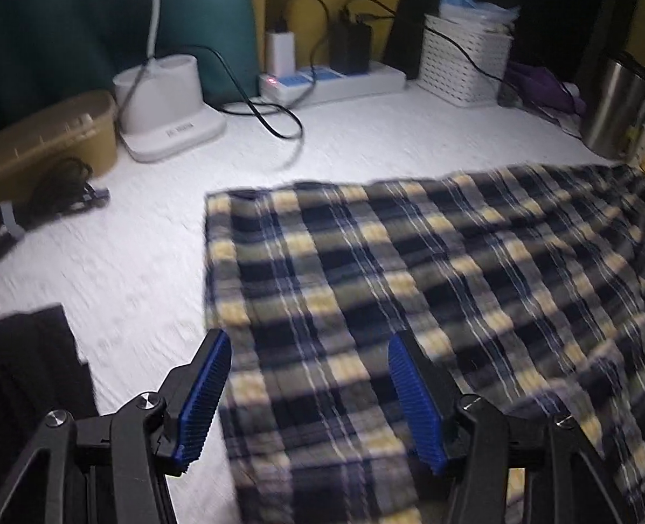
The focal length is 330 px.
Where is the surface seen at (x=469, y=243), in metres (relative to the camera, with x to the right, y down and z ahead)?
(0.100, -0.012, 0.209)

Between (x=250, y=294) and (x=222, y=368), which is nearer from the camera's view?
(x=222, y=368)

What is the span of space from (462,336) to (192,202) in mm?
205

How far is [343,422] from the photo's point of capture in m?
0.139

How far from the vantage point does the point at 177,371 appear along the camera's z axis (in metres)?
0.090

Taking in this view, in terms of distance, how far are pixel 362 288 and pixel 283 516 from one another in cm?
12.6

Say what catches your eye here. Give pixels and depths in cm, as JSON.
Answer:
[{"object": "plaid pants", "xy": [448, 285], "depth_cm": 18.9}, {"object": "white table cover", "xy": [140, 263], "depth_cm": 19.1}]

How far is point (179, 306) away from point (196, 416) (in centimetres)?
10.9

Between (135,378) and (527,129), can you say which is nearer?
(135,378)

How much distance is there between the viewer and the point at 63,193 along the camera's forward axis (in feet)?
0.685

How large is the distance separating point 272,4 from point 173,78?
0.156 meters

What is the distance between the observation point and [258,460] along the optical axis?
12.4 centimetres

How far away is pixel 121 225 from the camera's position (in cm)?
21.2

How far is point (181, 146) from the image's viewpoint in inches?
10.91

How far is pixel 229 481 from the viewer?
4.68 inches

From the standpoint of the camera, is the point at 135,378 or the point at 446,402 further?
the point at 135,378

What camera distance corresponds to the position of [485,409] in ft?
0.240

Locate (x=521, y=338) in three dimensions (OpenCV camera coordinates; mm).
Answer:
(119, 46, 168)
